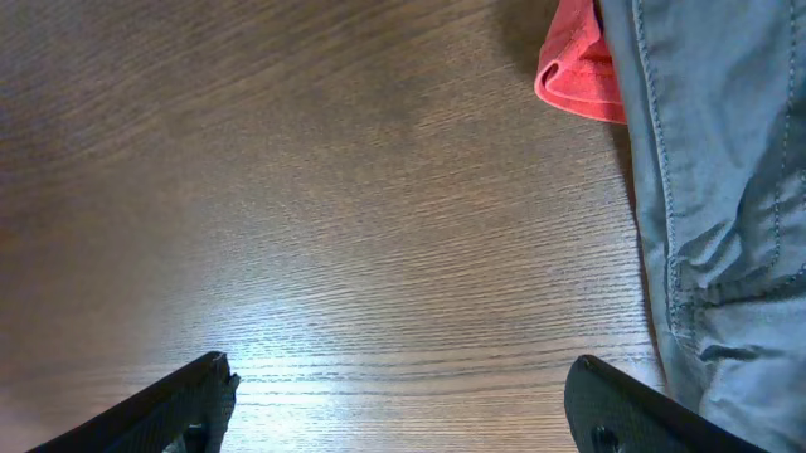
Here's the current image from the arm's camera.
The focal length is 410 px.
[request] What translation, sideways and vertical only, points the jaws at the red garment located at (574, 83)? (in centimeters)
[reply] 6.2 cm right, 5.7 cm up.
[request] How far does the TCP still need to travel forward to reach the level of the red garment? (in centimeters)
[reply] 8.0 cm.
